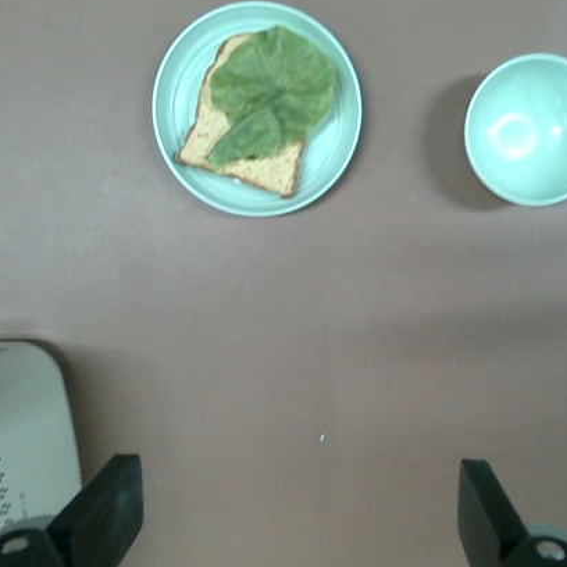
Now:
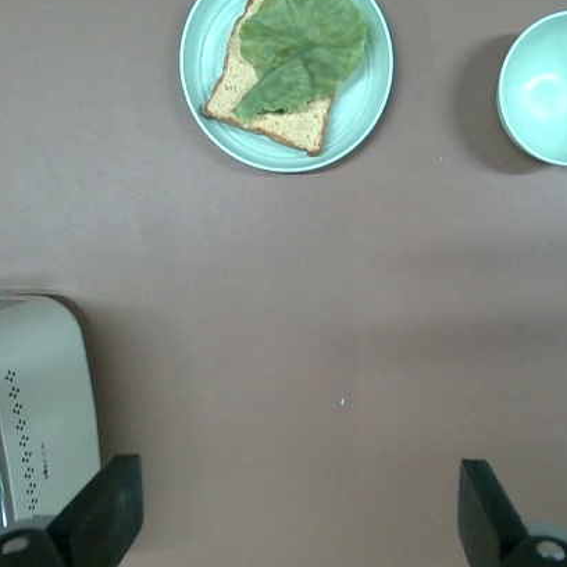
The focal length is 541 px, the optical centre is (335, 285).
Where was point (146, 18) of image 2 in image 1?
[120, 68]
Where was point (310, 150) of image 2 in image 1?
[283, 194]
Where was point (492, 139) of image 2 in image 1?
[462, 178]
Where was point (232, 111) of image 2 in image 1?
[205, 159]
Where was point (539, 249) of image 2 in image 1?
[512, 284]
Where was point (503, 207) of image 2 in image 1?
[475, 244]
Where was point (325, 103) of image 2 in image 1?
[296, 148]
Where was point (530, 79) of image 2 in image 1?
[496, 120]
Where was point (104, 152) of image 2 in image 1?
[81, 199]
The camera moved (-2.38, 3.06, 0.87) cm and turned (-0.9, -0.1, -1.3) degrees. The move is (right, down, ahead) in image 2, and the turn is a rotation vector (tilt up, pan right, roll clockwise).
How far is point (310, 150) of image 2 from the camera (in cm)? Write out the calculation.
Match in image 1: (283, 194)
Lens distortion: small
Corrected for the turn = (283, 194) rotated by (0.9, 0.1, 1.3) degrees = (286, 184)
Disparity in y = 184 - 150 = 34 px
Pixels from centre = 184 - 285 = -101 px
Depth = (focal length * move down - pixels from centre * move ahead) / disparity = (541 * 3.06 - (-101) * 0.87) / 34 = (1655.46 - (-87.87)) / 34 = 1743.33 / 34 = 51.3 cm
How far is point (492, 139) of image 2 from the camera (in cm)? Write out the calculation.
Match in image 1: (462, 178)
Lens distortion: small
Corrected for the turn = (462, 178) rotated by (0.9, 0.1, 1.3) degrees = (466, 172)
Disparity in y = 172 - 139 = 33 px
Pixels from centre = 172 - 285 = -113 px
Depth = (focal length * move down - pixels from centre * move ahead) / disparity = (541 * 3.06 - (-113) * 0.87) / 33 = (1655.46 - (-98.31)) / 33 = 1753.77 / 33 = 53.1 cm
